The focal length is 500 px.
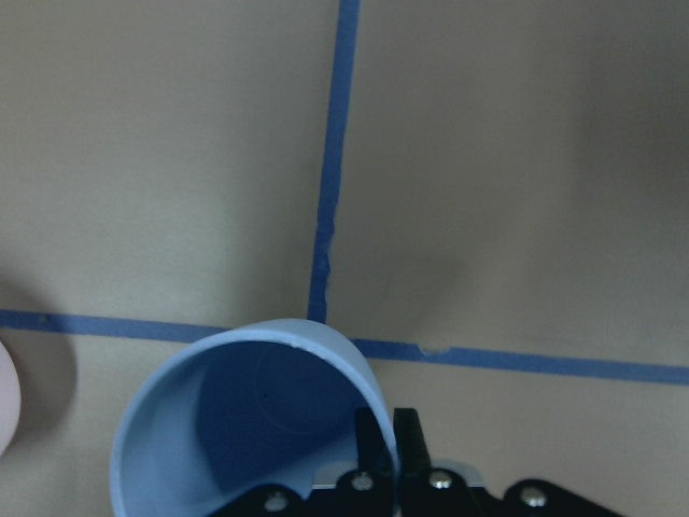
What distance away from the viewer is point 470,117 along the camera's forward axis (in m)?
0.249

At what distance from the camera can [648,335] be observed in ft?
0.853

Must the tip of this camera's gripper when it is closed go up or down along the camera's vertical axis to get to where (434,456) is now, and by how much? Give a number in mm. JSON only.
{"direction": "down", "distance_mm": 47}

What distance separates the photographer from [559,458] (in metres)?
0.267

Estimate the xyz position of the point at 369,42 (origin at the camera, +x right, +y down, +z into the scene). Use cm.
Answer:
(1.1, -10.7, 24.6)

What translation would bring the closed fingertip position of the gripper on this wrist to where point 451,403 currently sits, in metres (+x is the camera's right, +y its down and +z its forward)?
(0.043, 0.018, 0.103)

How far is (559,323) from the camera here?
259mm

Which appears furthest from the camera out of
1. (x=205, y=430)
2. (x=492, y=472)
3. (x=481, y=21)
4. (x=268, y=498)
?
(x=492, y=472)

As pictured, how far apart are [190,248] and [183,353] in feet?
0.375

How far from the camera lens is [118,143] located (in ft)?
0.821

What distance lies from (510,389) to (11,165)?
0.281 m

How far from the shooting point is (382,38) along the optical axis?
24.6cm

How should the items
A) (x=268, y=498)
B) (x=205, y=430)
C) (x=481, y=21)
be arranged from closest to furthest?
(x=268, y=498), (x=205, y=430), (x=481, y=21)

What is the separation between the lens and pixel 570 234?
10.03 inches

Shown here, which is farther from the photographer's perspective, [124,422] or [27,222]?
[27,222]

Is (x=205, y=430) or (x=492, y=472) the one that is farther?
(x=492, y=472)

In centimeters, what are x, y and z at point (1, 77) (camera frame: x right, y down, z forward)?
(-17.2, -9.1, 24.7)

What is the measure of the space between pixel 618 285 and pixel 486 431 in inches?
4.03

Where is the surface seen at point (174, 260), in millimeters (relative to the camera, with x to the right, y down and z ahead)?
(-88, 0, 256)

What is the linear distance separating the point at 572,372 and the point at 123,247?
24.2cm

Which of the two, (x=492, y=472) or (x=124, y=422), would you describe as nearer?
(x=124, y=422)

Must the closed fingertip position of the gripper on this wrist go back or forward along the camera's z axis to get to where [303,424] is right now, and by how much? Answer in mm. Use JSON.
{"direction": "forward", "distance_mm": 86}

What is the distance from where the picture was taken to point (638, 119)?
24.9cm

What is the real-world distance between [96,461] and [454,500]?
22.9 cm

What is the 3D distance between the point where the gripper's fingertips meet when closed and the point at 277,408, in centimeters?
9.7

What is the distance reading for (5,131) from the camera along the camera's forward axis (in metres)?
0.249

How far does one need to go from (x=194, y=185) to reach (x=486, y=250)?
5.98 inches
